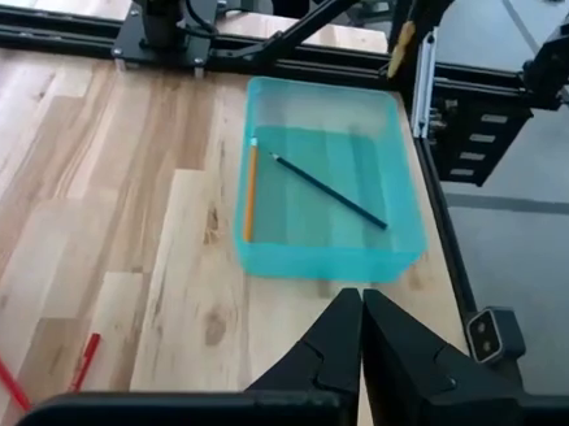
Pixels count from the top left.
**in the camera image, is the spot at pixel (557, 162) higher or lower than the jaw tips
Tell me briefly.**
In the camera image, the spot at pixel (557, 162) appears higher than the jaw tips.

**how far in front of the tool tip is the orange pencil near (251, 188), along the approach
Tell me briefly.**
It's 15.4in.

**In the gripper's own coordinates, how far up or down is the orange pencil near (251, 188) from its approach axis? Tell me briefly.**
You'd move 2.4in down.

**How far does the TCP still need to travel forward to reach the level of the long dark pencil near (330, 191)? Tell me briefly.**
About 16.0in.

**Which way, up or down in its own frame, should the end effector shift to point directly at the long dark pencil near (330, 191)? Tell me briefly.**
Move the gripper down.

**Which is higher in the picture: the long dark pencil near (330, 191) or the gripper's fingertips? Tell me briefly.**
In the picture, the long dark pencil near (330, 191) appears higher than the gripper's fingertips.

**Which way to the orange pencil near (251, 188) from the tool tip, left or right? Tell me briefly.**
Hmm, left.

